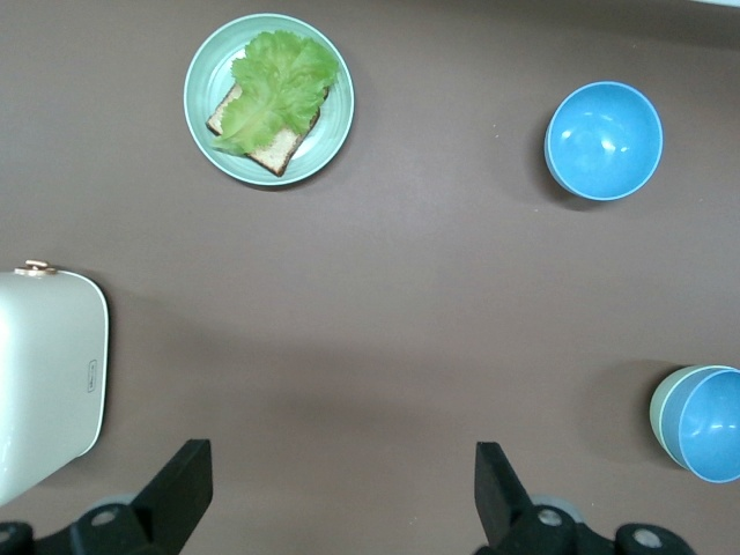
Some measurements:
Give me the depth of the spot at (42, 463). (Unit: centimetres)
44.9 centimeters
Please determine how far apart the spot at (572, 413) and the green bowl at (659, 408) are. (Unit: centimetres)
10.1 centimeters
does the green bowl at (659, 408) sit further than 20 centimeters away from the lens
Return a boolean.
true
